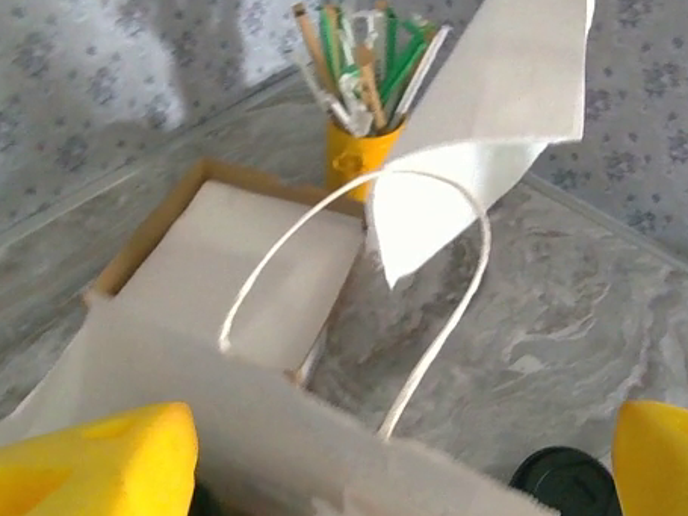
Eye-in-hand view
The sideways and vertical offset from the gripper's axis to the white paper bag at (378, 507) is 0.4 inches to the left and 6.4 inches down.
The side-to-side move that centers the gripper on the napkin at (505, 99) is 1.6 inches to the right.
